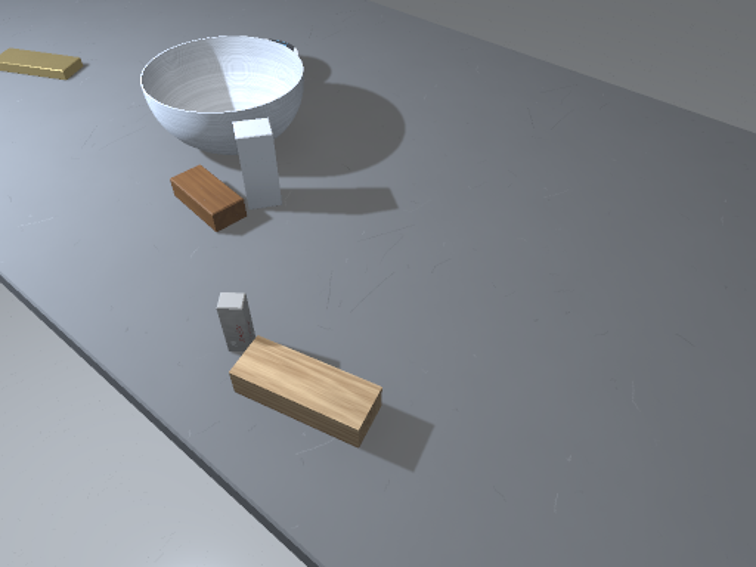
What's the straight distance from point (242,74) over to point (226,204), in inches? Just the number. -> 9
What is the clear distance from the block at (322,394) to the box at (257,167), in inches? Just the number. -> 7
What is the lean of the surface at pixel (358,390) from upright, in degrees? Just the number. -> 90
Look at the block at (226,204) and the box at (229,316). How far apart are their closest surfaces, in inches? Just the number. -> 5
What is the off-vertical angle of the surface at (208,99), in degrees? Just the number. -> 45
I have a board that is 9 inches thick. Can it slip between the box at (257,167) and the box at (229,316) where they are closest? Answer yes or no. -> no
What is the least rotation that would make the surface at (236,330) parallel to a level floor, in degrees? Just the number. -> 90
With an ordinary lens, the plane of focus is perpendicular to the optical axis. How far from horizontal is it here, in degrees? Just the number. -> 43
